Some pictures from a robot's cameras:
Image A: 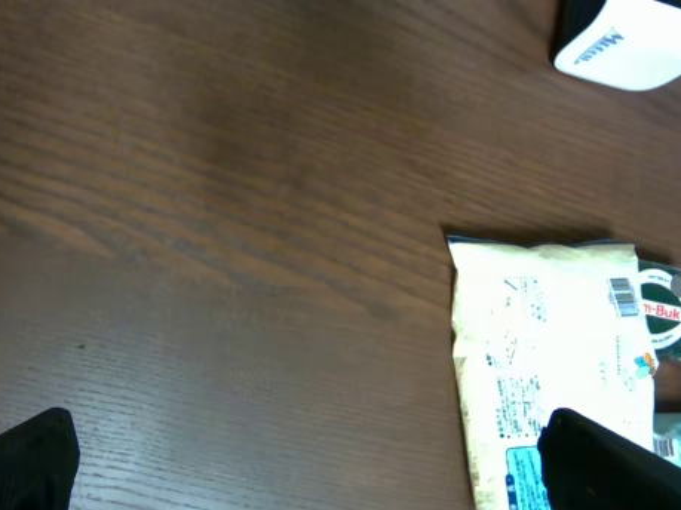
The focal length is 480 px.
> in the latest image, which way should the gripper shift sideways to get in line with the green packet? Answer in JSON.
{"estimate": "right"}
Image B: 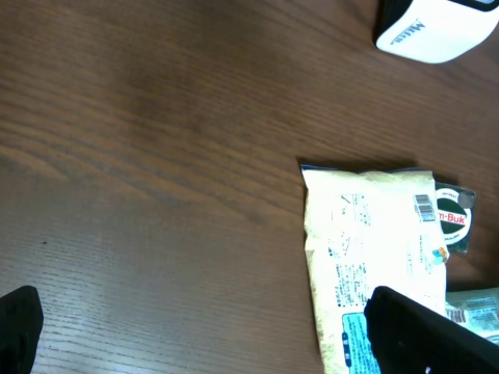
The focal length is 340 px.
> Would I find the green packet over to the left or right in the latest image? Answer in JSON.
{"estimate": "right"}
